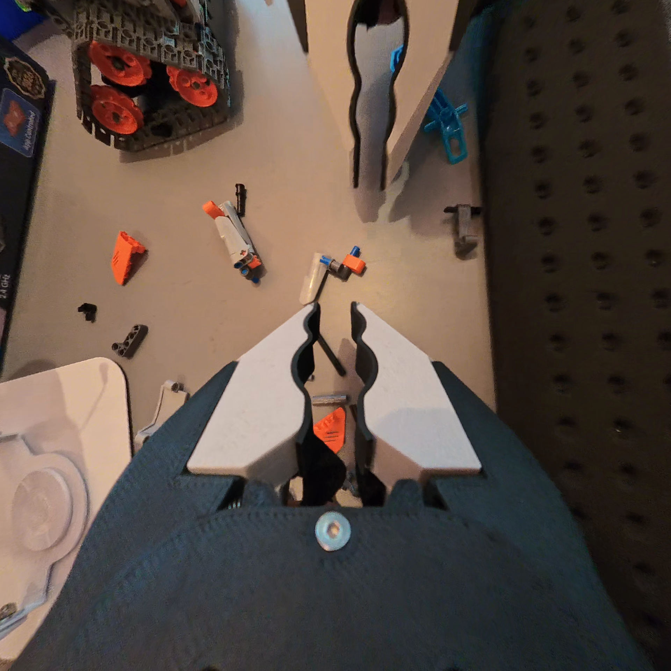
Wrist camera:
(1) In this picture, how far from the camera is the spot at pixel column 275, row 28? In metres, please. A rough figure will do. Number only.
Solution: 0.24
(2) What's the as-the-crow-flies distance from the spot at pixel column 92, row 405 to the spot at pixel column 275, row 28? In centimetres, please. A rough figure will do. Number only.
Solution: 36
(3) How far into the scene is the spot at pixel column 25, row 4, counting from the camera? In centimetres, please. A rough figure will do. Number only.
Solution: 18
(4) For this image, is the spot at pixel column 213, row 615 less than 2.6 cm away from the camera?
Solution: no
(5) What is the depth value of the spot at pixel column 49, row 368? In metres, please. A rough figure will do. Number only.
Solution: 0.26
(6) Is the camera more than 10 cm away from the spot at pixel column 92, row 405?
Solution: yes
